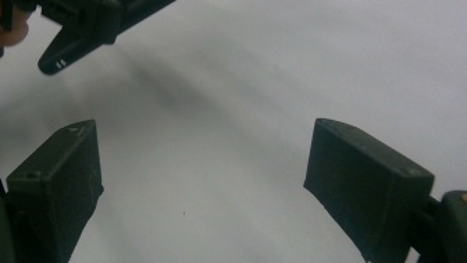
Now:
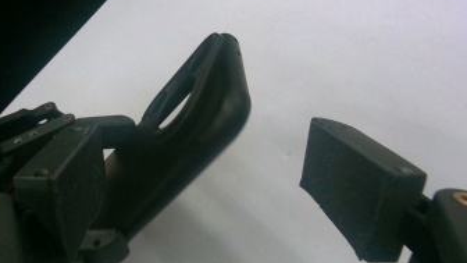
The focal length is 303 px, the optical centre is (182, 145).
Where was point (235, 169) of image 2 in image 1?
[222, 77]
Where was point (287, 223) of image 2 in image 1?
[263, 120]
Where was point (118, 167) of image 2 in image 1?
moved
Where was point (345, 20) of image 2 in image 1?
out of view
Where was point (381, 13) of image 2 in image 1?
out of view
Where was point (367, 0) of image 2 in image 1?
out of view
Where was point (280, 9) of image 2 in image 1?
out of view
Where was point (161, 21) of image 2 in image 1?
out of view
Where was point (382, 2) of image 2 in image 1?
out of view
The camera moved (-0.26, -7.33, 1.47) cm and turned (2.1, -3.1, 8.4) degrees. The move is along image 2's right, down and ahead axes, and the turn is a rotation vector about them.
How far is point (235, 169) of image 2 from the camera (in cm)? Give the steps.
Match in image 1: (222, 77)
Lens distortion: small
Without the rotation = (222, 77) rotated by (-2.1, 3.1, -8.4) degrees = (229, 82)
Disparity in y = 82 - 169 = -87 px
Pixels from centre = 82 - 145 = -63 px
Depth = (focal length * move down - pixels from centre * move ahead) / disparity = (303 * (-7.33) - (-63) * 1.47) / (-87) = (-2220.99 - (-92.61)) / (-87) = -2128.38 / (-87) = 24.5 cm
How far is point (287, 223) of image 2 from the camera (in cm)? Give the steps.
Match in image 1: (263, 120)
Lens distortion: small
Without the rotation = (263, 120) rotated by (-2.1, 3.1, -8.4) degrees = (277, 118)
Disparity in y = 118 - 223 = -105 px
Pixels from centre = 118 - 145 = -27 px
Depth = (focal length * move down - pixels from centre * move ahead) / disparity = (303 * (-7.33) - (-27) * 1.47) / (-105) = (-2220.99 - (-39.69)) / (-105) = -2181.3 / (-105) = 20.8 cm
